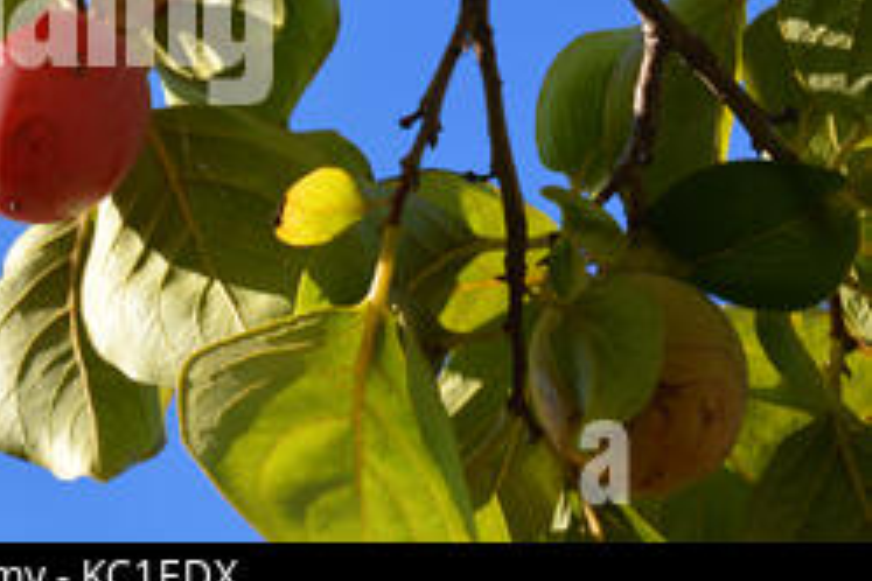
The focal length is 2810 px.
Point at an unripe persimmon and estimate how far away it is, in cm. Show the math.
Location: (677, 397)
Edge pixels: (579, 460), (730, 327)
Apparent span = √((730 - 579)² + (460 - 327)²) = 201 px
Physical span ≈ 5.9 cm
Depth = focal length × physical span / apparent span = 2810 × 5.9 / 201 = 82.5 cm
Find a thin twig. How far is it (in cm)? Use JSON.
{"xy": [499, 117], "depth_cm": 84.7}
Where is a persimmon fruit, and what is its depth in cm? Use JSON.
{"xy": [43, 117], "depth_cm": 87.2}
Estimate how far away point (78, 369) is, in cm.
95.6
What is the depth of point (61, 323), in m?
0.955
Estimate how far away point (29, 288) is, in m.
0.956
